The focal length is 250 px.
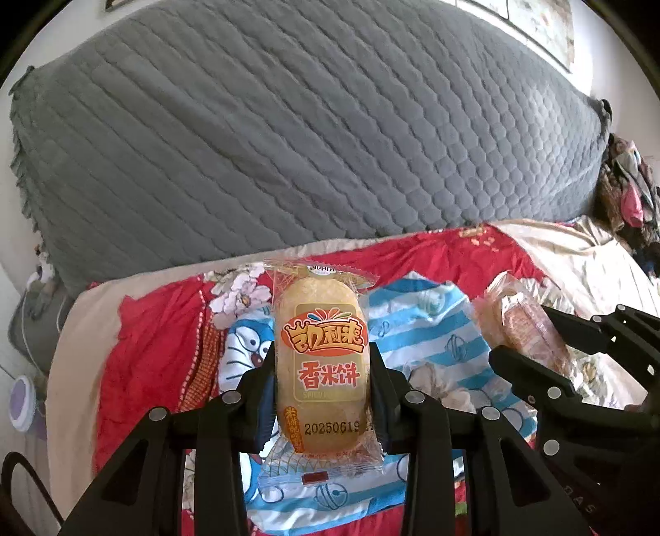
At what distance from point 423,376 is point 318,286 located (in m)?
0.213

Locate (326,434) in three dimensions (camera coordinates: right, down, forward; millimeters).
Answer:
(0, 53, 78)

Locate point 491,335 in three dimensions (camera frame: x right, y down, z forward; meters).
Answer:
(0.086, 0.027, 0.111)

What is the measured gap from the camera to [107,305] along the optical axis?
36.0 cm

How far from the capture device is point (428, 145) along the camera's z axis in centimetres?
43.0

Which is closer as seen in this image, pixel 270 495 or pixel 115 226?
pixel 270 495

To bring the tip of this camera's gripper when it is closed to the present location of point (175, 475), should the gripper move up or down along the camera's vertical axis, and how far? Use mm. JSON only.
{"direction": "down", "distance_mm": 21}

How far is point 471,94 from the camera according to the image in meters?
0.366

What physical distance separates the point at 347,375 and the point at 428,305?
0.247 meters

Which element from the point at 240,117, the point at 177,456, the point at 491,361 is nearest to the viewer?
the point at 177,456

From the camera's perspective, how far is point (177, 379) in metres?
0.275

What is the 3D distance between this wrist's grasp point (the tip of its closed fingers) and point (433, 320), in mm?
225

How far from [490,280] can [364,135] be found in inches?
13.25

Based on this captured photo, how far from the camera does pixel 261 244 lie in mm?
481

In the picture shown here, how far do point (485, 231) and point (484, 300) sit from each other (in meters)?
0.447

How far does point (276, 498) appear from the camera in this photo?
0.181m

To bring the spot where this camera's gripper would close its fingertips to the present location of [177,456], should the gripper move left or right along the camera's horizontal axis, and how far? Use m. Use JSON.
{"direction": "left", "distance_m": 0.046}

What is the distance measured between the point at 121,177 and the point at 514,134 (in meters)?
0.878

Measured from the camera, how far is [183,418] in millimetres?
66

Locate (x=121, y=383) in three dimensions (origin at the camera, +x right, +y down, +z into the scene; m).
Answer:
(-0.290, 0.142, 0.253)

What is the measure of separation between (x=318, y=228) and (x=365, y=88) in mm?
285

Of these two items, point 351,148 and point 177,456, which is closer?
point 177,456

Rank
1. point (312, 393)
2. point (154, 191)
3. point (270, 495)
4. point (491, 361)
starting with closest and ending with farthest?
point (312, 393), point (491, 361), point (270, 495), point (154, 191)

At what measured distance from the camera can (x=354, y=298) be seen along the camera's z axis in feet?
0.360

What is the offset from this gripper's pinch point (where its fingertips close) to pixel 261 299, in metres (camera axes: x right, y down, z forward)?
(-0.099, -0.010, 0.251)

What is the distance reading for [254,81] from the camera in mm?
303
